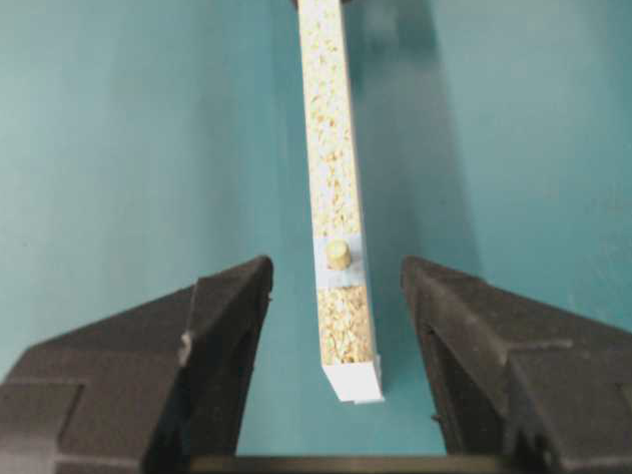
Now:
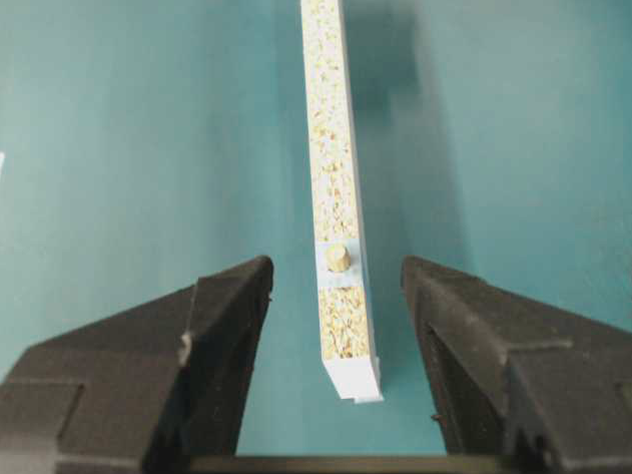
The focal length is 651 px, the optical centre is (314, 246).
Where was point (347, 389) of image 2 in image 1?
[346, 393]
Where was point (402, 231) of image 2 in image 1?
[404, 221]
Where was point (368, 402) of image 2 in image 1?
[368, 402]
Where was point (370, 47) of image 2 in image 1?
[370, 23]
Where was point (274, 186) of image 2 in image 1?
[270, 172]
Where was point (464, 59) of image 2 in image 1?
[469, 37]
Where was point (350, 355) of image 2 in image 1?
[351, 360]
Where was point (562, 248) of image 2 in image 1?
[572, 239]
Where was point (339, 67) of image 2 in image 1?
[337, 48]
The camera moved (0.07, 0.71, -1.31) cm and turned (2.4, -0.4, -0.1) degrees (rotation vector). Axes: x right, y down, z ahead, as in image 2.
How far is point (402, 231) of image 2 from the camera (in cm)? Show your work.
In image 1: (404, 221)
Lens distortion: small
Corrected for the turn = (404, 221) rotated by (-2.4, 0.4, 0.1) degrees = (409, 248)
Shift in y = 248 - 231 = 17 px
Pixels from centre = 248 - 246 = 2 px
Depth = (focal length * move down - pixels from centre * move ahead) / shift = (651 * 0.71 - 2 * (-1.31)) / 17 = (462.21 - (-2.62)) / 17 = 464.83 / 17 = 27.3 cm
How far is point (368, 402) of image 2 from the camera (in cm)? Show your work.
In image 1: (368, 402)
Lens distortion: small
Corrected for the turn = (368, 402) rotated by (-2.4, 0.4, 0.1) degrees = (373, 431)
Shift in y = 431 - 402 = 29 px
Pixels from centre = 431 - 246 = 185 px
Depth = (focal length * move down - pixels from centre * move ahead) / shift = (651 * 0.71 - 185 * (-1.31)) / 29 = (462.21 - (-242.35)) / 29 = 704.56 / 29 = 24.3 cm
